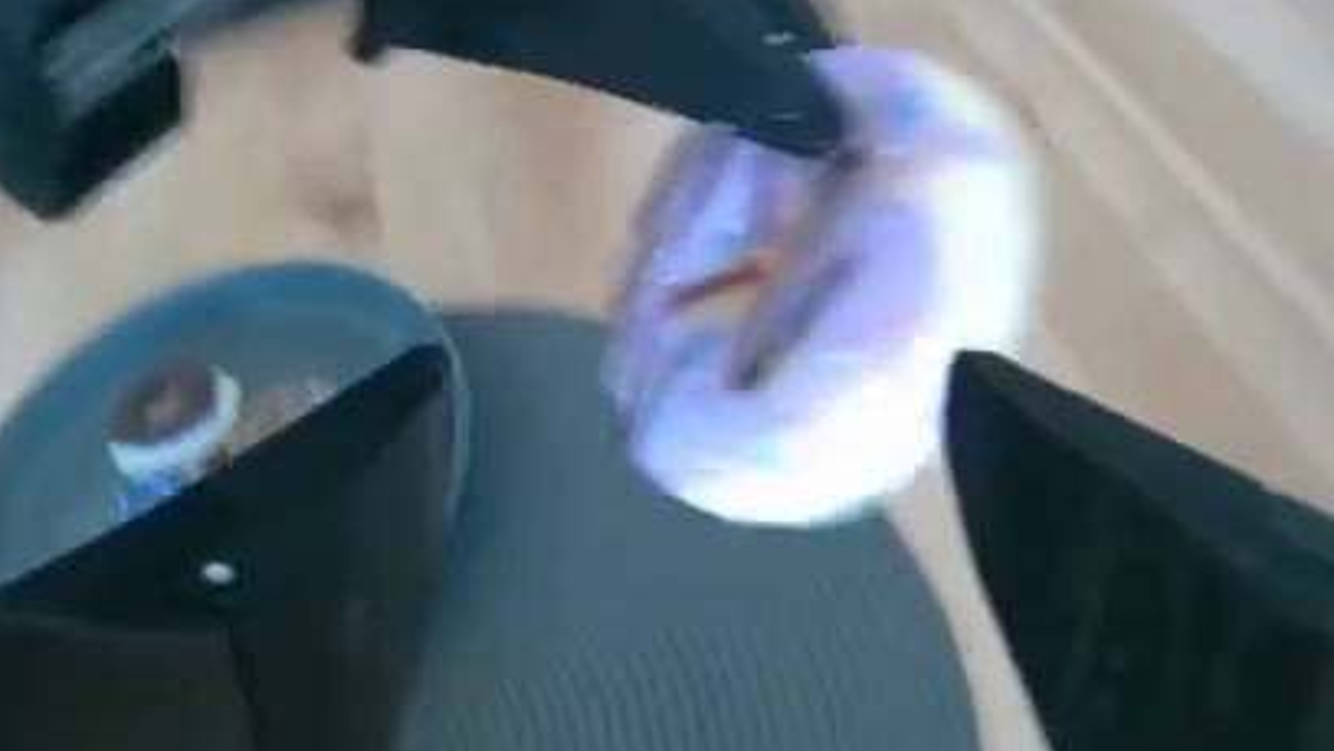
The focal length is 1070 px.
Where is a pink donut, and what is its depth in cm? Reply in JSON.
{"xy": [814, 316], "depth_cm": 16.0}
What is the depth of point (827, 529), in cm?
34.4
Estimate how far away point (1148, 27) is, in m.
0.488
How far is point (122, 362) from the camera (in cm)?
43.7
